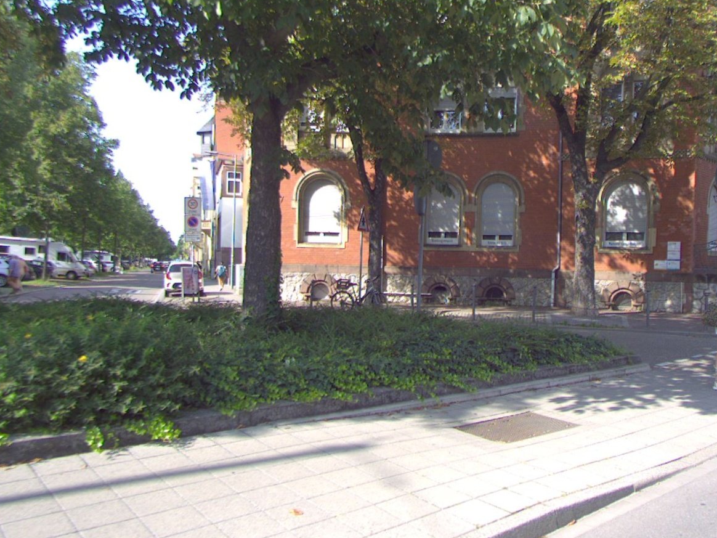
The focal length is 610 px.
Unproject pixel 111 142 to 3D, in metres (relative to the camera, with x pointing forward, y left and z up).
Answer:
(51.59, 19.89, 9.87)

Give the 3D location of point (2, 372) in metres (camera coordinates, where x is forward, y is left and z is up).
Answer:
(4.44, 2.45, -0.69)

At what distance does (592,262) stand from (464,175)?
622cm

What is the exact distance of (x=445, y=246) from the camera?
73.4 ft

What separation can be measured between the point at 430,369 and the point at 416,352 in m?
0.34

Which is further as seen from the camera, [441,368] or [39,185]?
[39,185]

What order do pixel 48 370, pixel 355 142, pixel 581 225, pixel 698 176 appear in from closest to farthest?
pixel 48 370
pixel 355 142
pixel 581 225
pixel 698 176

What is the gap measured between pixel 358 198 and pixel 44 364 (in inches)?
595

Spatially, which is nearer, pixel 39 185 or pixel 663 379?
pixel 663 379

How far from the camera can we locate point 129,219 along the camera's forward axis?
260ft

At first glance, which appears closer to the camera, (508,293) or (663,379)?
(663,379)

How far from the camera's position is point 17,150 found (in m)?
38.9

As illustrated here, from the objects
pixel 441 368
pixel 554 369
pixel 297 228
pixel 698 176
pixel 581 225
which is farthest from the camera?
pixel 297 228

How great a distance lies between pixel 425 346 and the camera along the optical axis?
7.15m

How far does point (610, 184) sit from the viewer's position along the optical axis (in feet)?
67.8

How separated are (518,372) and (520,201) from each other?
49.9 feet

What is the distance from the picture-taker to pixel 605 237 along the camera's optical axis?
67.9ft

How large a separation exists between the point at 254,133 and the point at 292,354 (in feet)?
10.1

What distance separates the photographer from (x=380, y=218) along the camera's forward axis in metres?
19.5

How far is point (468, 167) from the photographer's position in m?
22.2

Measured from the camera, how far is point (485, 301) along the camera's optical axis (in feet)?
72.1

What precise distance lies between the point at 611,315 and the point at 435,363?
1236cm

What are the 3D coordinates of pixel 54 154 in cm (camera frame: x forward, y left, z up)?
(3580, 1691, 612)
